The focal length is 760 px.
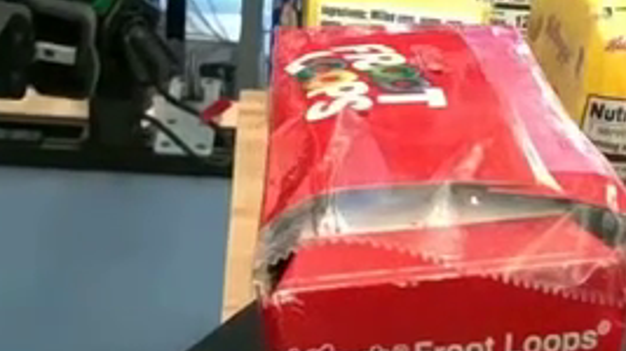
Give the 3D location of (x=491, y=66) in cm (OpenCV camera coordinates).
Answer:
(2.3, -1.4, 9.8)

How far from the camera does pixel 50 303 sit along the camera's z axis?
0.521m

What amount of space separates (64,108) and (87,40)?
30.1 cm

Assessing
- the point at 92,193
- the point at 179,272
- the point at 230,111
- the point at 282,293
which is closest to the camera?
the point at 282,293

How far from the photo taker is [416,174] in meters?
0.080

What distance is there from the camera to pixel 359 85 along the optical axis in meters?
0.096

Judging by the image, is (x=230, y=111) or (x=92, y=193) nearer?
(x=92, y=193)

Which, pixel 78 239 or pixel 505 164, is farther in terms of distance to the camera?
pixel 78 239

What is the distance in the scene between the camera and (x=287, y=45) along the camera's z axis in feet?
0.361

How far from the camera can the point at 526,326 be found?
7.5 cm

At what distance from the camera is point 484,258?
0.239ft

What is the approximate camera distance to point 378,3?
0.550 ft

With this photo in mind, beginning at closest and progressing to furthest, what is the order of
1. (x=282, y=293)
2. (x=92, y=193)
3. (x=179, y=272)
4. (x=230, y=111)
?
(x=282, y=293)
(x=179, y=272)
(x=92, y=193)
(x=230, y=111)

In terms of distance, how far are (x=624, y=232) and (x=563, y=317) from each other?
0.011 metres

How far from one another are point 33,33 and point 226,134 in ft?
0.939

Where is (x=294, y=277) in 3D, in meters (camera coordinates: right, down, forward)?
(-0.002, 0.010, 0.073)

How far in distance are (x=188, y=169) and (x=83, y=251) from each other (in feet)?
0.494

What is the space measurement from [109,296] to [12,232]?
0.366 feet

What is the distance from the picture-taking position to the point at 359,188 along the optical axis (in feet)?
0.260

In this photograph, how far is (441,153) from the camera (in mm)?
83

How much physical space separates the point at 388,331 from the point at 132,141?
0.650 meters

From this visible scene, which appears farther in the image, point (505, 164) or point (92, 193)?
point (92, 193)

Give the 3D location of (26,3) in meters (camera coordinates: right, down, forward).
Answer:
(-0.168, -0.101, 0.467)
